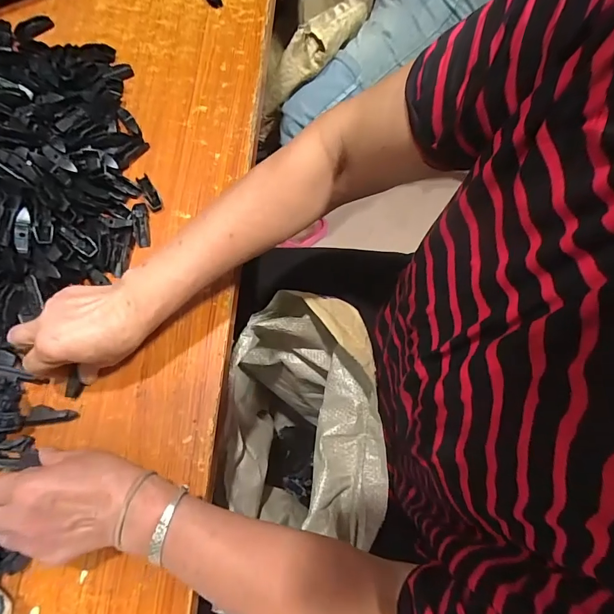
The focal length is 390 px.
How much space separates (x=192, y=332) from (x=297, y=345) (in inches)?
7.87

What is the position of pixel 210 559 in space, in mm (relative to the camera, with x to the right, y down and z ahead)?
(-73, 190, 297)

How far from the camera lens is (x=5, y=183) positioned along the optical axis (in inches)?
16.58

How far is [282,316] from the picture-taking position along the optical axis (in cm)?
52.9

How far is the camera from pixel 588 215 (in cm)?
20.6

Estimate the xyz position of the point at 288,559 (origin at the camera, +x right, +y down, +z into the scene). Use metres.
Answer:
(-0.014, 0.189, 0.295)

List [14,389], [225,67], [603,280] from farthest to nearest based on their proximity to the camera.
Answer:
[225,67] > [14,389] > [603,280]

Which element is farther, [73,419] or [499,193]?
[73,419]

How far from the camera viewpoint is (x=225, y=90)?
0.522 m

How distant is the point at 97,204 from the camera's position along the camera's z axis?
45.0 cm

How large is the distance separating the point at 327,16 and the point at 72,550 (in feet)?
2.636

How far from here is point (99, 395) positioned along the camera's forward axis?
409mm

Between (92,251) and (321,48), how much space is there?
507mm

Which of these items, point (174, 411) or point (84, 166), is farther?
point (84, 166)

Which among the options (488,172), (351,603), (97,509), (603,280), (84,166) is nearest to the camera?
(603,280)

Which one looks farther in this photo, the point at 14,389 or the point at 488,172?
the point at 14,389

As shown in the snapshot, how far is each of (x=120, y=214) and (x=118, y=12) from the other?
33.4 cm

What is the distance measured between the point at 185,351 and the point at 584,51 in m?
0.392

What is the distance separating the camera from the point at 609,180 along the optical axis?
194mm

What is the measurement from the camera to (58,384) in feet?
1.354

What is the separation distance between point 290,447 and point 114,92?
2.408 ft

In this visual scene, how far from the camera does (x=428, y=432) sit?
0.338 metres

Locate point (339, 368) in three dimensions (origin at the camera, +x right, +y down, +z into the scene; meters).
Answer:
(0.043, 0.081, 0.514)
